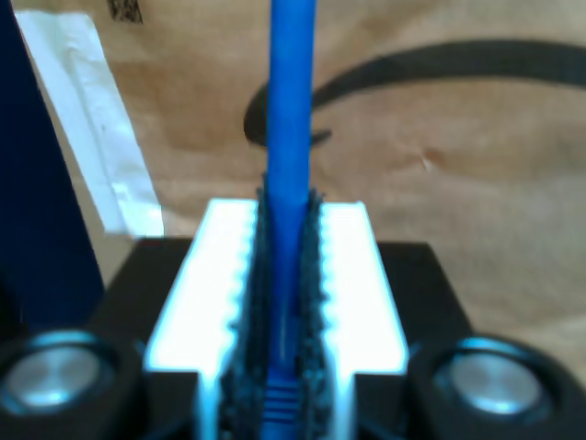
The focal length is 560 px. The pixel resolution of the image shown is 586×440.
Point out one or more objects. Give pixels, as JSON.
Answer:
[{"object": "cable", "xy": [290, 137]}]

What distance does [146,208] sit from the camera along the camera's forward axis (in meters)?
0.39

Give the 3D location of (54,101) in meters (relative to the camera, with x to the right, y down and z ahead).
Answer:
(-0.148, -0.074, 0.353)

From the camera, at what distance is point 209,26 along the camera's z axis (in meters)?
0.30

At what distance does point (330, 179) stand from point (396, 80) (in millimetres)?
78

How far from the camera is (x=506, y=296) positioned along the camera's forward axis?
15.69 inches

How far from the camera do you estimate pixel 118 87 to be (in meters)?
0.34

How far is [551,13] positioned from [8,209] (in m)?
0.37

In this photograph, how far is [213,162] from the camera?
36.0 centimetres

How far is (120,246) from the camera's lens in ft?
1.38

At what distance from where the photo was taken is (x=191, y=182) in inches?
14.70

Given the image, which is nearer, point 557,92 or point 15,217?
point 557,92

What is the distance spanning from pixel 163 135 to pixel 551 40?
227 mm

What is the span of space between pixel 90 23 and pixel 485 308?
32.1 centimetres

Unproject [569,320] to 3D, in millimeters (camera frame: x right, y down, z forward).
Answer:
(199, 72, 403)

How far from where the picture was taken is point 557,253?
0.37 metres
